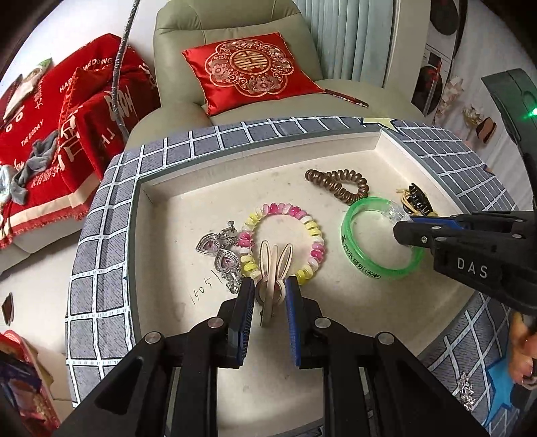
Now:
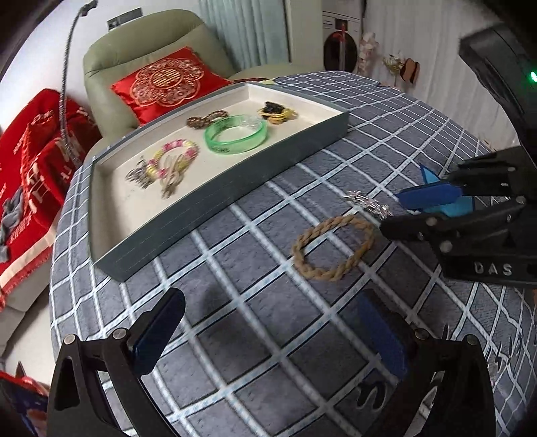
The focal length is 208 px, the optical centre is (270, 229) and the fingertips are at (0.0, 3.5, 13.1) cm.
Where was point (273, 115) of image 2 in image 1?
[418, 214]
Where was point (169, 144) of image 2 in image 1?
[276, 204]
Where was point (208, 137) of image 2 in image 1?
[349, 236]
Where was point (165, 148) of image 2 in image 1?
[268, 210]
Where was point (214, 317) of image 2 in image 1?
out of view
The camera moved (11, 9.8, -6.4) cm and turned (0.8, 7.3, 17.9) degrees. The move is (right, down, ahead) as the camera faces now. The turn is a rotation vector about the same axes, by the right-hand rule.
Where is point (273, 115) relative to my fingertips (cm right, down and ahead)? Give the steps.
Match in image 1: (418, 214)
Lens distortion: too large to triangulate
Depth by eye ≈ 24.5 cm
Right of the camera ≈ 0.3 cm
Down from the camera ≈ -15.1 cm
Offset = (right, down, depth) - fingertips = (0.3, -15.1, 24.5) - (0.0, 3.5, 13.1) = (0.3, -18.6, 11.4) cm
Would the fingertips close on that exact spot? no
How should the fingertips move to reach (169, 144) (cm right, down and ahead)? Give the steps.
Match in image 1: (276, 204)
Lens distortion: too large to triangulate
Depth by eye ≈ 23.2 cm
Right of the camera ≈ -13.3 cm
Down from the camera ≈ -11.2 cm
Offset = (right, down, depth) - fingertips = (-13.3, -11.2, 23.2) - (0.0, 3.5, 13.1) = (-13.3, -14.7, 10.1) cm
Would the fingertips close on that exact spot? no
